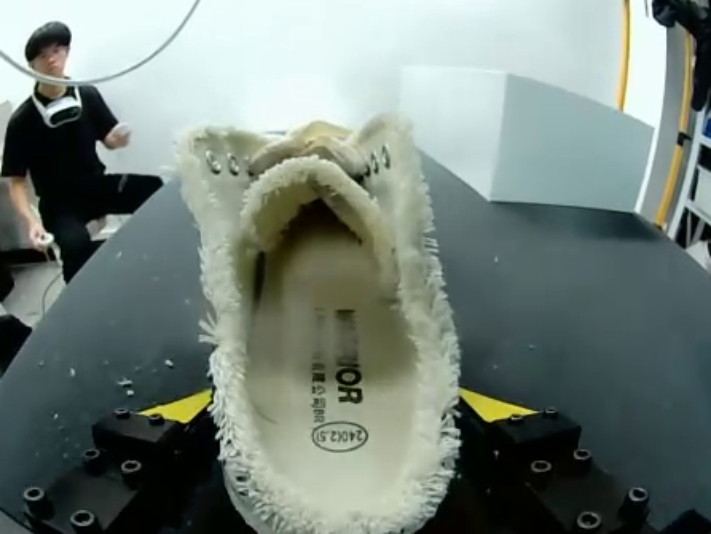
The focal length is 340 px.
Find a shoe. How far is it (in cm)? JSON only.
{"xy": [332, 337], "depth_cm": 12.4}
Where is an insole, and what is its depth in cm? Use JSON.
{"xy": [332, 384], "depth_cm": 11.1}
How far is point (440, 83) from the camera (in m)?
0.402
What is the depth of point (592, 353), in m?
0.150
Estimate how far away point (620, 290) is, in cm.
20.0
